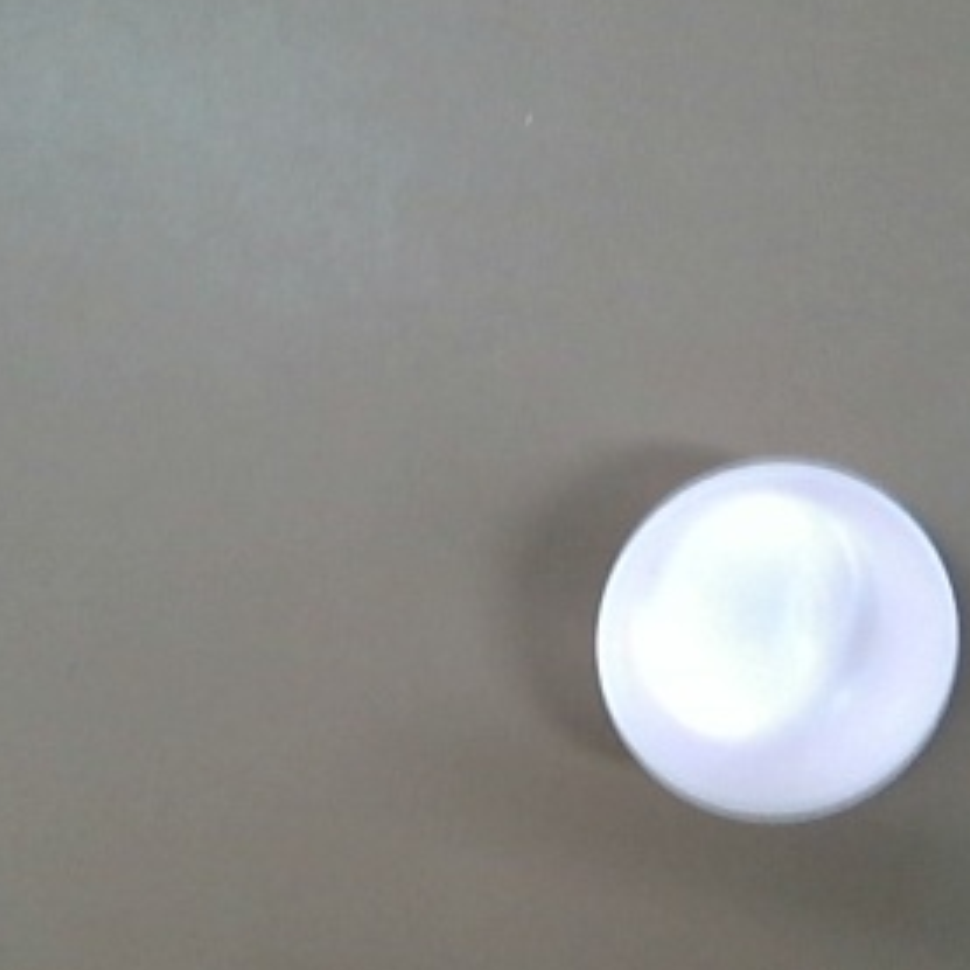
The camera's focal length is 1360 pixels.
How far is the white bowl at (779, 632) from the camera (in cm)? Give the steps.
Actual size ≈ 12.5 cm
Edge pixels: (597, 642), (957, 642)
Apparent size = 957 - 597 = 360 px
Depth = focal length · actual size / apparent size = 1360 · 12.5 / 360 = 47.2 cm
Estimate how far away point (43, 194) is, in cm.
47.6
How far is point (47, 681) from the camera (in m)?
0.500
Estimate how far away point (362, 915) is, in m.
0.511
